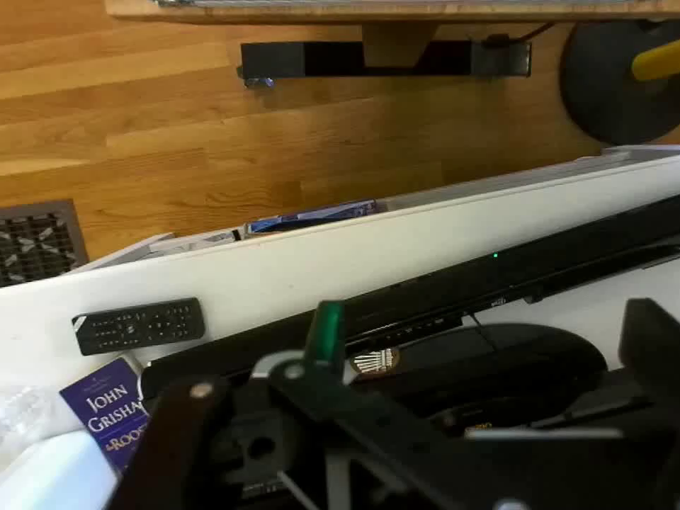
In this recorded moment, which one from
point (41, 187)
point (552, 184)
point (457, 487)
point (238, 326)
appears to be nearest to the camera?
point (457, 487)

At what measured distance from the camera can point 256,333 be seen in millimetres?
684

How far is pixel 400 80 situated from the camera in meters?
1.24

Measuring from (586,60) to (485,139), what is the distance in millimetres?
286

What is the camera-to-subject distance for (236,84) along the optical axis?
50.61 inches

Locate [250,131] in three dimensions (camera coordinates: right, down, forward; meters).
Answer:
(-0.219, -0.306, 1.312)

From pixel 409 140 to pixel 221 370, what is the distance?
806 millimetres

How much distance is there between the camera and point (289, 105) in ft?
4.21

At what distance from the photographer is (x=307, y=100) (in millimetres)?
1276

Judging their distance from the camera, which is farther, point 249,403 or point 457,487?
point 249,403

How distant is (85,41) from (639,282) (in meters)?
1.30

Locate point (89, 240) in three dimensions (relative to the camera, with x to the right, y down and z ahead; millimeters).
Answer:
(-648, -38, 1421)

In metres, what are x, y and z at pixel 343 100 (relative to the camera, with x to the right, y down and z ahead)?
(0.011, -0.376, 1.266)

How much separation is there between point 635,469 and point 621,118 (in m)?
1.31

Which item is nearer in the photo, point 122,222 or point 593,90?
point 593,90

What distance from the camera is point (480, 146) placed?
1253 millimetres

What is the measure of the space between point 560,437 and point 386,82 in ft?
4.06

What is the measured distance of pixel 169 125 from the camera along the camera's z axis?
132.9 cm

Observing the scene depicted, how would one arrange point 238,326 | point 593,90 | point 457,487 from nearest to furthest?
point 457,487 < point 238,326 < point 593,90

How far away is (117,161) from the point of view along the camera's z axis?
1.37 meters

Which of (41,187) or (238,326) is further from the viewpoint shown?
(41,187)

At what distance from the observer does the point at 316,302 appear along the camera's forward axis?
0.72 m

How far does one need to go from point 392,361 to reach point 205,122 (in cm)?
87.6
